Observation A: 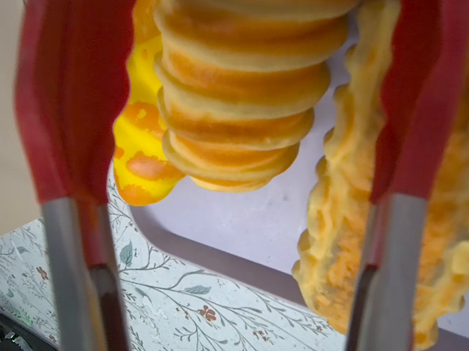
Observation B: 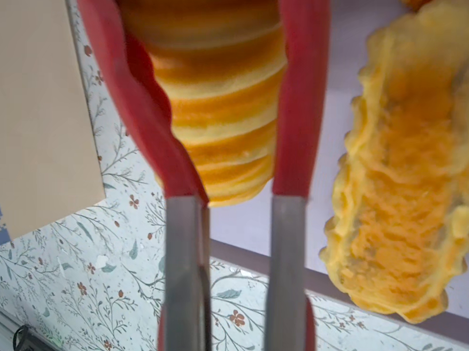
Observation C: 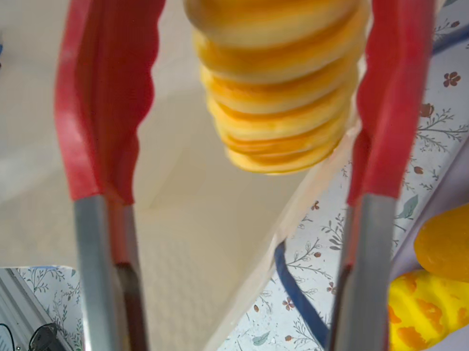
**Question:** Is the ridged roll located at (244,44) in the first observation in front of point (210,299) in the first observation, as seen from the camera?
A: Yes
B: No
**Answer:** A: Yes

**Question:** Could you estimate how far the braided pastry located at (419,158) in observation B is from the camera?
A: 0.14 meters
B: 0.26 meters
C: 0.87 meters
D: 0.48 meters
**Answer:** A: 0.14 meters

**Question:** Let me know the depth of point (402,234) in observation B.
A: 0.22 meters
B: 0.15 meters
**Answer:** B: 0.15 meters

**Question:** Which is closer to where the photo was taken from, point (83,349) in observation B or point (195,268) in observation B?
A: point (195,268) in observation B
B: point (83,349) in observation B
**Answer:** A: point (195,268) in observation B

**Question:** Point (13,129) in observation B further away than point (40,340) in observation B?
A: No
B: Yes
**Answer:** A: No

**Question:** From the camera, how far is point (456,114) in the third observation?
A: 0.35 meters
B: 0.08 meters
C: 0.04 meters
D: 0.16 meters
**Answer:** A: 0.35 meters

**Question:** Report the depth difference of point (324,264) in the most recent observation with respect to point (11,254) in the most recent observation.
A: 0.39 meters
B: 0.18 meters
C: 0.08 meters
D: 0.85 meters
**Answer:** B: 0.18 meters

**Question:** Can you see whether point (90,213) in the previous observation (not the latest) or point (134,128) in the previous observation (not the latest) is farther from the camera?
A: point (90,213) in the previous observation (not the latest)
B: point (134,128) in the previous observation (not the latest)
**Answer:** A: point (90,213) in the previous observation (not the latest)

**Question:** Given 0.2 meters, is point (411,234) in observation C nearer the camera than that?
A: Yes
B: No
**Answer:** B: No

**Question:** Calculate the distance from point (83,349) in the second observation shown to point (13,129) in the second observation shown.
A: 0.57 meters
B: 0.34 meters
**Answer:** B: 0.34 meters

